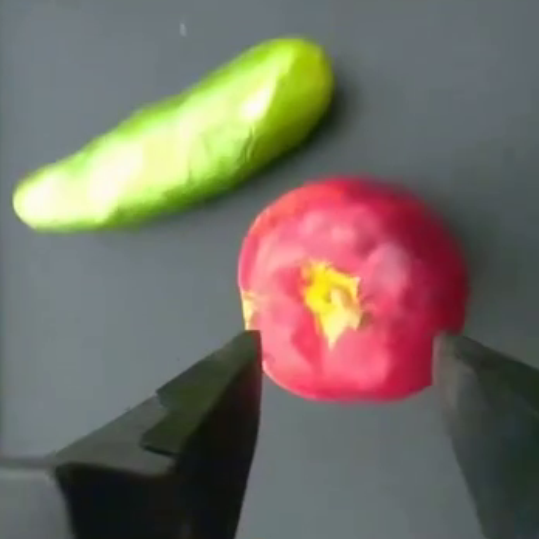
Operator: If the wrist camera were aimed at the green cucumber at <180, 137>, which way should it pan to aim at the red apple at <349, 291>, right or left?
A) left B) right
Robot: B)
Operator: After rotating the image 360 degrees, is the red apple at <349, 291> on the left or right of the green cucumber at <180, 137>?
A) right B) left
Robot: A)
